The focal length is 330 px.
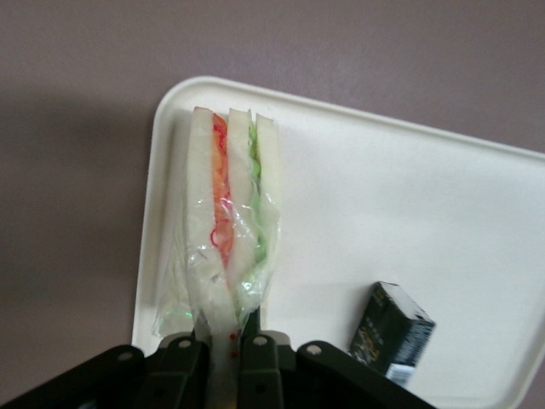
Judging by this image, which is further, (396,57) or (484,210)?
(484,210)

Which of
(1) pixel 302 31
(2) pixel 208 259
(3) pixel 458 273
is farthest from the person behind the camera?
(3) pixel 458 273

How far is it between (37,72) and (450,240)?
322 millimetres

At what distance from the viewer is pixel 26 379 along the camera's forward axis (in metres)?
0.26

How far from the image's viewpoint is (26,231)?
22.5 cm

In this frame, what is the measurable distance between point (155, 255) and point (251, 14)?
17.6cm

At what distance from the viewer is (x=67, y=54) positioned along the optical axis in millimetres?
200

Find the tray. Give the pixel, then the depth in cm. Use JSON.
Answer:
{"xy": [383, 205], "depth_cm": 25.8}

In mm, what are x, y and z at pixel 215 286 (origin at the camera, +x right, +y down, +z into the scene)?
(-25, 32, 135)

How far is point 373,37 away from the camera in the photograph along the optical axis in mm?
224

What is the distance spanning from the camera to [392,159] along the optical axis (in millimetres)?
249

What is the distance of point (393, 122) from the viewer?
23.9 centimetres

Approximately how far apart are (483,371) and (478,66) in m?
0.29

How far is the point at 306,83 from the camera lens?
0.23 m

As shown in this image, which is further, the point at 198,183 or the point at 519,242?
the point at 519,242

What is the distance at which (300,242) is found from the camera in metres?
0.26

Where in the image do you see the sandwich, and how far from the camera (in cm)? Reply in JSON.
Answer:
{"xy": [226, 188], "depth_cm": 15.5}

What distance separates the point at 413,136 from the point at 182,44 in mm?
174

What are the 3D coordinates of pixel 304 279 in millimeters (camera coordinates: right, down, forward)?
(24, 56, 265)
